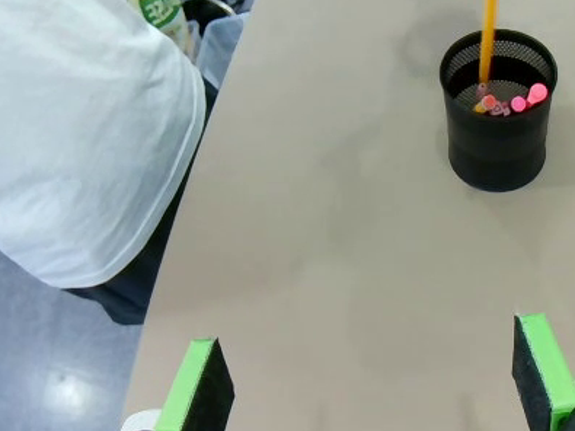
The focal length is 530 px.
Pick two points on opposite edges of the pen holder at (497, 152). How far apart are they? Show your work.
Real size ≈ 12.5 cm
Opposite edges: (498, 29), (498, 190)
Apparent size = 190 - 29 = 161 px
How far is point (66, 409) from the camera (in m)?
1.40
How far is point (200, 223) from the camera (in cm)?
46.1
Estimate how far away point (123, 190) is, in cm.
56.1
